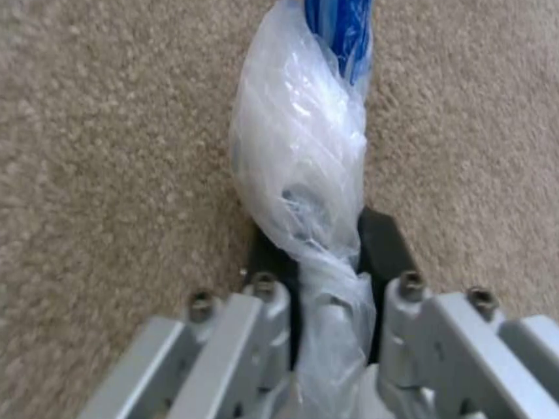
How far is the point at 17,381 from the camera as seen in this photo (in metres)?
0.09

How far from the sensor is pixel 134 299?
99mm

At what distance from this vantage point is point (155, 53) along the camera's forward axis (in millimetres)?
115

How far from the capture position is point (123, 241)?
0.10 metres

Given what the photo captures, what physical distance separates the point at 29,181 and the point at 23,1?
43 mm

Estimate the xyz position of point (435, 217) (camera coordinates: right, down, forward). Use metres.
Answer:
(0.080, 0.003, 0.160)

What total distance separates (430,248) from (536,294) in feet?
0.29

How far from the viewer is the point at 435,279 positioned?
0.15 metres

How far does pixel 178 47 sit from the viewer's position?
119 millimetres

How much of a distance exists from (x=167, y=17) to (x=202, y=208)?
0.06 m

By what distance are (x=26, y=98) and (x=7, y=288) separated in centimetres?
4.2

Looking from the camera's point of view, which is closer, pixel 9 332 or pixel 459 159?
pixel 9 332

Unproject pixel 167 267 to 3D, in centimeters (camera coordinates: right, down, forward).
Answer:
(-3.6, 1.4, 10.5)

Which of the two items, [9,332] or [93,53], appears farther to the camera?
[93,53]

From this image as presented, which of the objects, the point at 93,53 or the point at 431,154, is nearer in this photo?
the point at 93,53

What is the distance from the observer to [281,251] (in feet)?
0.33

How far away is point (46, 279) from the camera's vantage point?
0.301ft

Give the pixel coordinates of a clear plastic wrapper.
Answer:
(303, 149)
